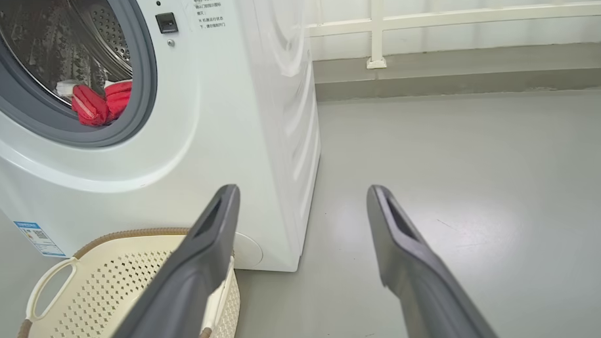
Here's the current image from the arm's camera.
Input: Give an estimate of the distance between the white railing seen at <464, 14> and point <455, 122>. A rough figure will do. Spell it out.
Output: Three hundred eighty-three millimetres.
Input: Need depth of the low kerb seen at <496, 69> from the camera. A rough figure will do. Spell it out.
Output: One thousand eight millimetres.
Input: Next, the distance between the low kerb seen at <496, 69> and point <360, 96>. A rough figure will do. Spell it out.
Output: Four hundred twenty-nine millimetres.
Input: How far into the scene is the white railing seen at <464, 14>, counting from the camera? A rough figure will do. Spell it out.
Output: One thousand three millimetres.
Input: In this image, which is closer: point <222, 119> or point <360, 96>?
Output: Point <222, 119>.
Input: How far from point <222, 119> is point <38, 329>? A rough figure will do. Spell it out.
Output: Three hundred ninety-four millimetres.
